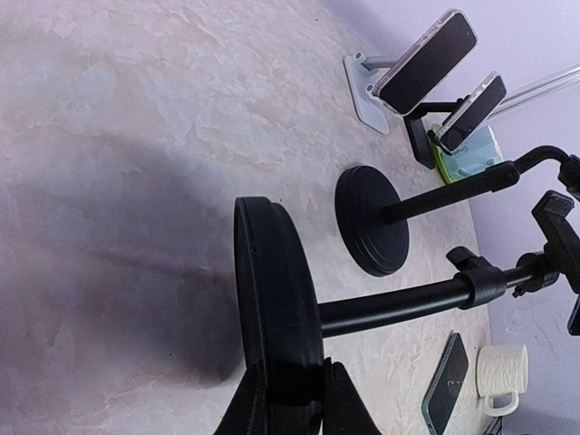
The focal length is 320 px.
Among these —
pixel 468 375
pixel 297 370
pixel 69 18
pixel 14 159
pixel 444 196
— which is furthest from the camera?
pixel 468 375

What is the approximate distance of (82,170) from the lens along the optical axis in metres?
0.14

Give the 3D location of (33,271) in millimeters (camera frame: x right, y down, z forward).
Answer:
(-118, 25, 113)

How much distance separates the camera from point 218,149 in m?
0.21

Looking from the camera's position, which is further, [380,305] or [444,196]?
[444,196]

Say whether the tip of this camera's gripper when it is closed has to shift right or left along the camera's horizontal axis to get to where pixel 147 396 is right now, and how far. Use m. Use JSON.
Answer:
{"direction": "left", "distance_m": 0.073}

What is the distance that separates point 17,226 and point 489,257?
81.9 centimetres

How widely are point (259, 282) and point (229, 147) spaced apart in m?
0.15

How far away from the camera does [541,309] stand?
0.54 m

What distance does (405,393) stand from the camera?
283 millimetres

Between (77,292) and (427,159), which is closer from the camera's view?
(77,292)

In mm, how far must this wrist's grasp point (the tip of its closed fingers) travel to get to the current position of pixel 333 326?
35

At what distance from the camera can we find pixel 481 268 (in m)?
0.16

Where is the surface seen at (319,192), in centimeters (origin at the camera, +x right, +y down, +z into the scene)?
(2.4, -2.2, 27.1)

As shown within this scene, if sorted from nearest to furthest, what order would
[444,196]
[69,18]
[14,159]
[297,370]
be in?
[297,370] < [14,159] < [69,18] < [444,196]

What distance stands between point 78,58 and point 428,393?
44.8cm

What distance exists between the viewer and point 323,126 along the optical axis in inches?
12.10

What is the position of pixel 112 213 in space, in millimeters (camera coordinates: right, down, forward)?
(-92, -2, 149)

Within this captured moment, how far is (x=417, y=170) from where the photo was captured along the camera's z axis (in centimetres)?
45.7

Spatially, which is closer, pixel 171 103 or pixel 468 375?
pixel 171 103

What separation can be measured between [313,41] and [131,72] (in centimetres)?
25.4

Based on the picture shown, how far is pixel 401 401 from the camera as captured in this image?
275 mm

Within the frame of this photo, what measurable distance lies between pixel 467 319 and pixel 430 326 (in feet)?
0.53

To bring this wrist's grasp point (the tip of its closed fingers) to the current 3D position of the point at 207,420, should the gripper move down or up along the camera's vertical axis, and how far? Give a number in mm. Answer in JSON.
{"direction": "down", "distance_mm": 61}

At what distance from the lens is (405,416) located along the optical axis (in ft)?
0.89

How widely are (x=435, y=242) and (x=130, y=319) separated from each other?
409 mm

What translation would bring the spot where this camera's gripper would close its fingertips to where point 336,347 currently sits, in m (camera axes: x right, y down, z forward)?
(0.034, 0.049, 0.138)
